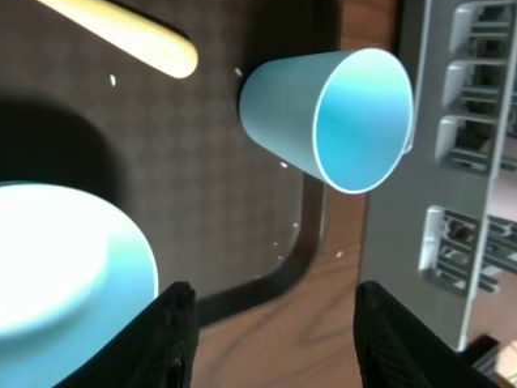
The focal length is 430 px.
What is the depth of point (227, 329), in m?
0.31
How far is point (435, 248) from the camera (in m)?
0.34
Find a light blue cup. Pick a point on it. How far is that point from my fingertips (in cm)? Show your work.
Where the fingertips would meet: pixel (266, 303), depth: about 9.5 cm
Light blue cup: pixel (353, 133), depth: about 26.4 cm
Ahead = object depth - fingertip depth = 26.4 - 9.5 = 16.9 cm
Right of the fingertips: about 5.2 cm
Down from the fingertips: about -4.6 cm
Straight-line distance = sqrt(ahead^2 + right^2 + down^2) = sqrt(16.9^2 + 5.2^2 + (-4.6)^2) = 18.3 cm
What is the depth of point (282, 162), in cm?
30.4
